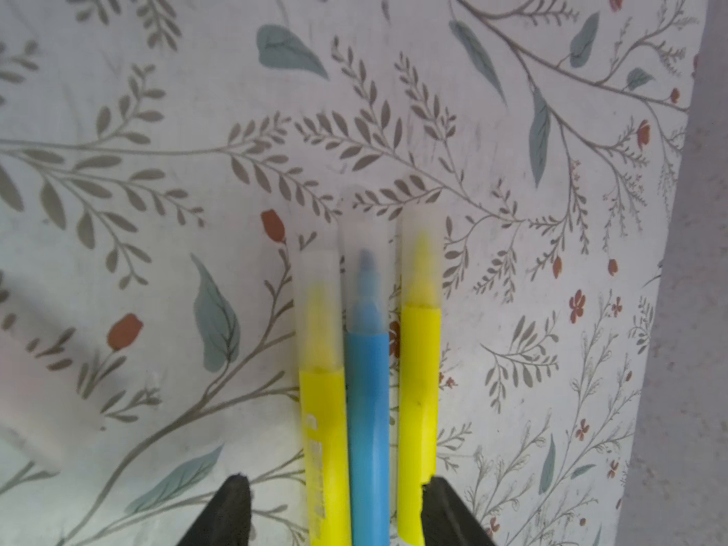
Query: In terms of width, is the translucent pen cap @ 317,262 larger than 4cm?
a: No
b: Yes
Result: a
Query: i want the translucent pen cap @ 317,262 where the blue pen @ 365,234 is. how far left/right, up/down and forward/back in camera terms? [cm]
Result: 1.7cm to the right, then 1.0cm up, then 0.5cm forward.
